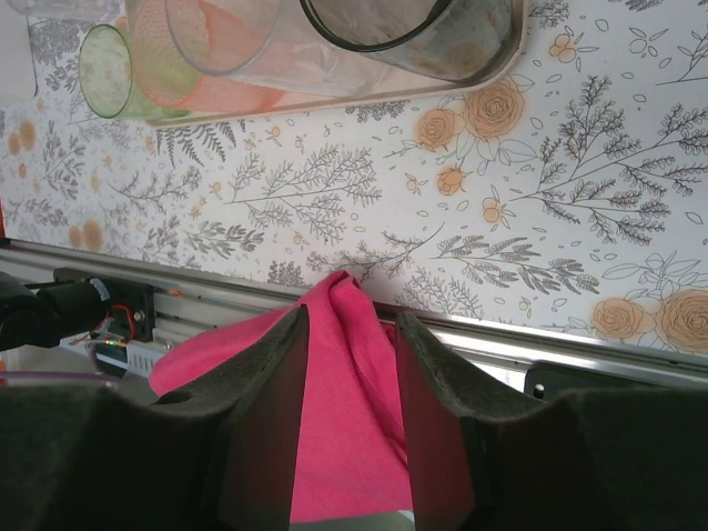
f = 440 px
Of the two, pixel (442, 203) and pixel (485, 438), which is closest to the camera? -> pixel (485, 438)
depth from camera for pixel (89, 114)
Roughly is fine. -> 51cm
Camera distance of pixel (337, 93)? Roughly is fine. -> 31cm
